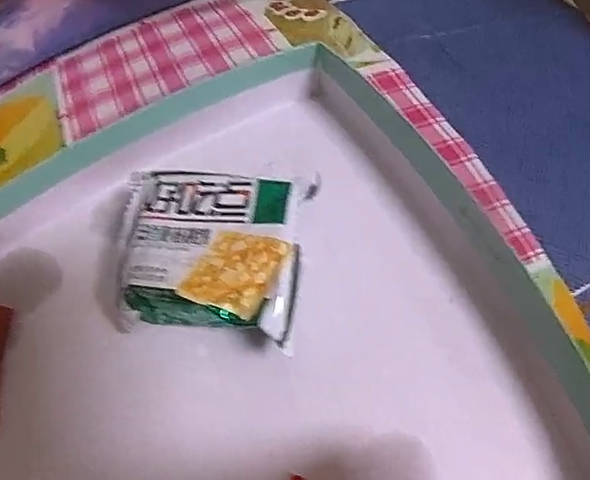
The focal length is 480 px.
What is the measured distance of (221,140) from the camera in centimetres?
21.8

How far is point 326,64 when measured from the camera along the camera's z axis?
0.691 feet

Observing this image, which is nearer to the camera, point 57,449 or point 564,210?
point 57,449

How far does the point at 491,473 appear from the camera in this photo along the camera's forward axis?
139mm

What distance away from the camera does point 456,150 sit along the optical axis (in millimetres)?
211

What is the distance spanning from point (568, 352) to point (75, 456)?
0.18 m

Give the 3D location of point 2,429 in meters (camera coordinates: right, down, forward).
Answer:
(-0.118, 0.070, 0.154)

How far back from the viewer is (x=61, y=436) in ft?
0.50

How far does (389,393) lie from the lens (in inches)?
6.11

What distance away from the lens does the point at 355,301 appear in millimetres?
173

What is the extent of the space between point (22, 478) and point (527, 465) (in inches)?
7.43

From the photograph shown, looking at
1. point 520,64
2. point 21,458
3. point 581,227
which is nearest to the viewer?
point 21,458

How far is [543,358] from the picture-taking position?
145 mm

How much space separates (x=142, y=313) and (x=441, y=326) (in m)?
0.11

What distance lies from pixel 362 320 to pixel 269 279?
1.61 inches

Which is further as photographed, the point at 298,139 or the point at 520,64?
the point at 520,64

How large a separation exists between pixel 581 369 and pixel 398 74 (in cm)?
17.0

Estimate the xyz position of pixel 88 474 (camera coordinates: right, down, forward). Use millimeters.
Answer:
(-75, 81, 145)

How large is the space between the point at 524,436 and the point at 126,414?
144 mm

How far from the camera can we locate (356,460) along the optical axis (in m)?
0.14

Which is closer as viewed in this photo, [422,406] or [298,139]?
[422,406]

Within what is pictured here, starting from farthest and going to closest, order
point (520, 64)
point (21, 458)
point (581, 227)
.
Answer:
point (520, 64) → point (581, 227) → point (21, 458)

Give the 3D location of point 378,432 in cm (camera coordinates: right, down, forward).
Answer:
(2.9, 6.3, 14.8)
